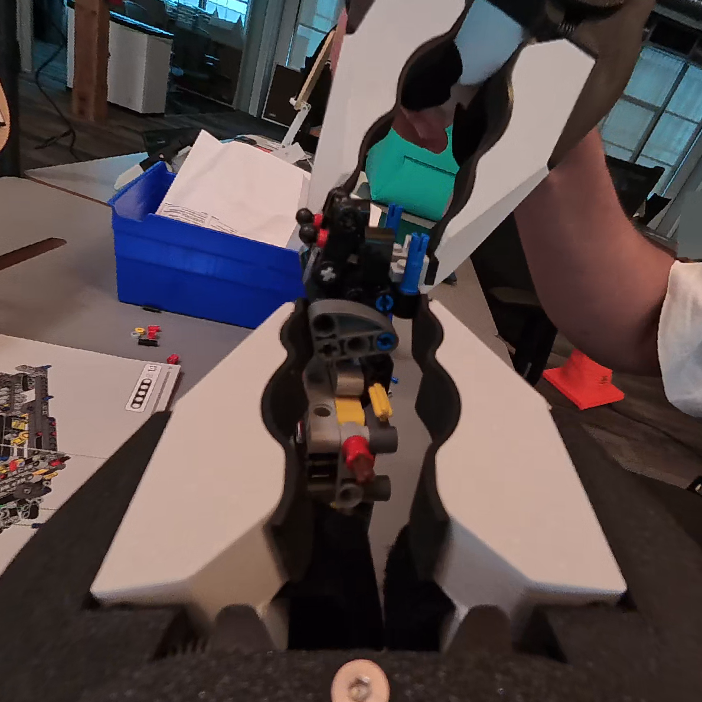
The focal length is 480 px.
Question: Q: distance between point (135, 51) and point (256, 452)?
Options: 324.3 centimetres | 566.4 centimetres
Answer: 566.4 centimetres

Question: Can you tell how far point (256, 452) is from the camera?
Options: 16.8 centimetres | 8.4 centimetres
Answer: 8.4 centimetres

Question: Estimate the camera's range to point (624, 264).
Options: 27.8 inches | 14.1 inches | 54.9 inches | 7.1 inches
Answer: 14.1 inches

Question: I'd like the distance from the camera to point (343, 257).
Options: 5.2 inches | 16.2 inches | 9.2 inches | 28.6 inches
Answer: 5.2 inches

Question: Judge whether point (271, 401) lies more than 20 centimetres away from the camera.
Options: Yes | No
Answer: No

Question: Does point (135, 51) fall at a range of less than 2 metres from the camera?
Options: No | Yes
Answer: No

